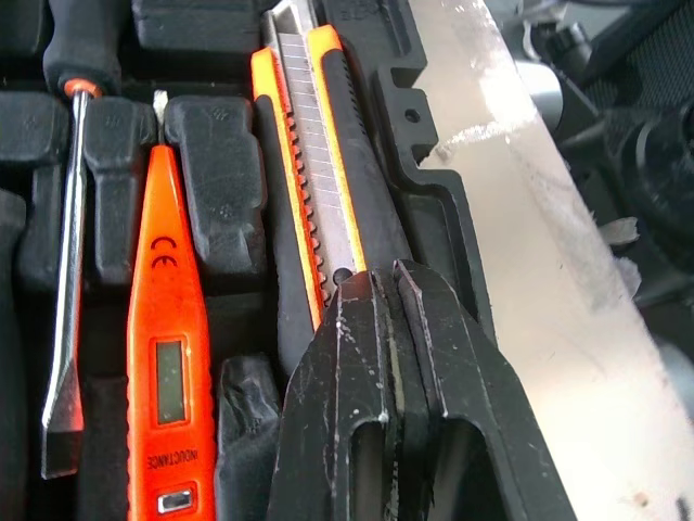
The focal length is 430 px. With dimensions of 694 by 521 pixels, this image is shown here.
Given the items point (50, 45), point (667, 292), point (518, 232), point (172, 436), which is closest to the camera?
point (172, 436)

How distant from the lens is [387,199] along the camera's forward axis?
0.112 metres

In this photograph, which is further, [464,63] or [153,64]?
[464,63]

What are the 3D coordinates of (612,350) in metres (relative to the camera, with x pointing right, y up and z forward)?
(0.088, -0.029, 0.141)

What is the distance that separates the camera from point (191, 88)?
0.131 metres

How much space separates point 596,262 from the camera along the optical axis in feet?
0.496

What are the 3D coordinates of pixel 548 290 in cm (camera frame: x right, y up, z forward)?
(6.7, -1.0, 14.2)

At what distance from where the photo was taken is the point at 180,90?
0.426 ft

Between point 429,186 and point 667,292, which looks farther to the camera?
point 667,292

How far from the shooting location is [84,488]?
0.271 feet

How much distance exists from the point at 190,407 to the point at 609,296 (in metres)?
0.138

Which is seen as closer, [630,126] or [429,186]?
[429,186]

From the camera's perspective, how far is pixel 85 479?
83 mm

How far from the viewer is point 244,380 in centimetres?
9.3

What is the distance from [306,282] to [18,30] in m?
0.103

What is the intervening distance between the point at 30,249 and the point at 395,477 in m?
0.089

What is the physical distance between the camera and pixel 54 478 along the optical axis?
0.083m

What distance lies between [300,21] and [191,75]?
3.7cm

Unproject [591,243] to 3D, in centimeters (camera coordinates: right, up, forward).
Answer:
(8.8, 0.6, 15.3)

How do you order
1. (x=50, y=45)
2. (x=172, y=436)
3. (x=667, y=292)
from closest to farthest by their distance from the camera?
(x=172, y=436) → (x=50, y=45) → (x=667, y=292)

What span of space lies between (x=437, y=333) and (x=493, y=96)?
13.2 centimetres

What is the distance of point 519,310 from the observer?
0.449 feet

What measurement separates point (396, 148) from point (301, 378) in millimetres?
72
